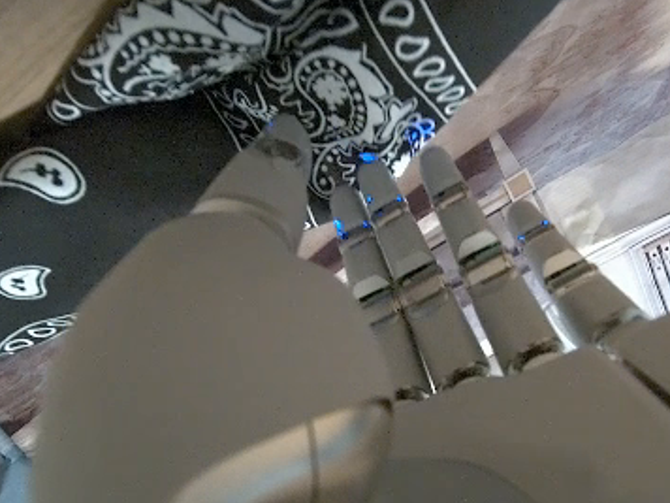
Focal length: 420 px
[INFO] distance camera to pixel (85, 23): 126 mm
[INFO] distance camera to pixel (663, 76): 381 mm
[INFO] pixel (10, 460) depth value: 779 mm
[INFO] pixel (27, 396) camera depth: 790 mm
